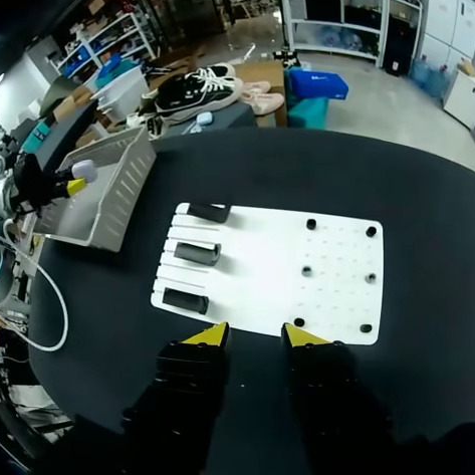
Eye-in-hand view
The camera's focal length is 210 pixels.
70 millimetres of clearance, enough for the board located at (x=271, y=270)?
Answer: no
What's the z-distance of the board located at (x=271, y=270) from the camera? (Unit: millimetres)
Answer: 255
